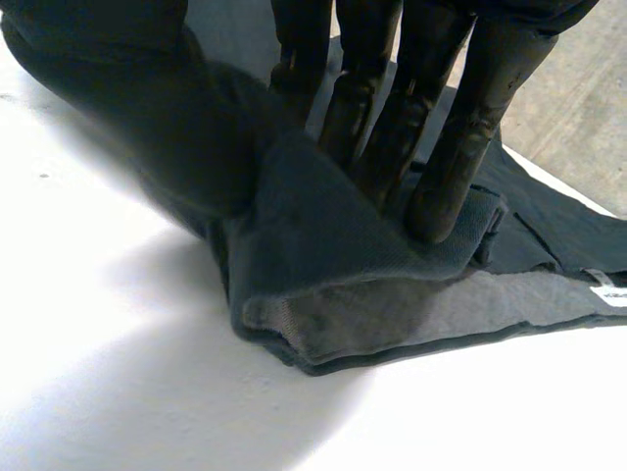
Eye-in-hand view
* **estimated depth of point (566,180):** 24 inches.
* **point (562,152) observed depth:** 24 inches.
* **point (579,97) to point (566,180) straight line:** 5 inches.
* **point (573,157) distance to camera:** 23 inches.
